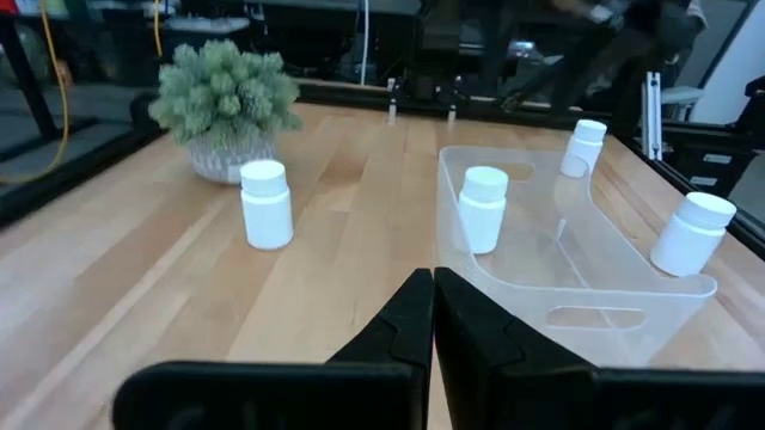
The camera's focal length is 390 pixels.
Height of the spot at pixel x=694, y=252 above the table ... 3 cm
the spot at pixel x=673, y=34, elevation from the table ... 20 cm
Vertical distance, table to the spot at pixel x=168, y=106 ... 9 cm
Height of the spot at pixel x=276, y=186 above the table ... 6 cm
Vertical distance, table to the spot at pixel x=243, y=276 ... 0 cm
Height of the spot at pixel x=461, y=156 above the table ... 8 cm
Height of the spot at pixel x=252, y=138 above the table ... 6 cm
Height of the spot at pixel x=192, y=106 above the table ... 10 cm
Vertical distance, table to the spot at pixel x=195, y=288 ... 0 cm
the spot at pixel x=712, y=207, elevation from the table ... 7 cm
